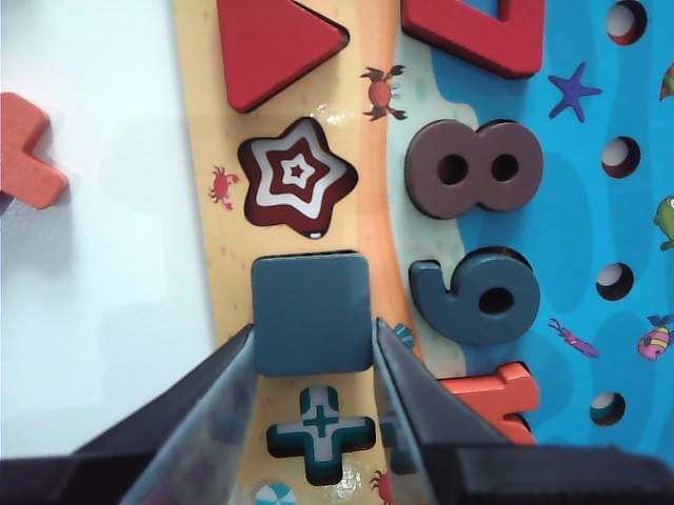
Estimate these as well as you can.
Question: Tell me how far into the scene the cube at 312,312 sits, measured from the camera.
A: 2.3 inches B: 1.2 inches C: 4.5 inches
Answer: C

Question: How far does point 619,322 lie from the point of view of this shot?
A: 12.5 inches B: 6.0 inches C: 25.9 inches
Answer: B

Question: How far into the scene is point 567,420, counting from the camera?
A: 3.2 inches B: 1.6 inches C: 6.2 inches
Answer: C

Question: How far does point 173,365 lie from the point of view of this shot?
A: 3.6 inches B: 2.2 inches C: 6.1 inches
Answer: C

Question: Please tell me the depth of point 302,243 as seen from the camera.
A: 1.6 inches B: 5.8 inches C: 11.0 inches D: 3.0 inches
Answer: B

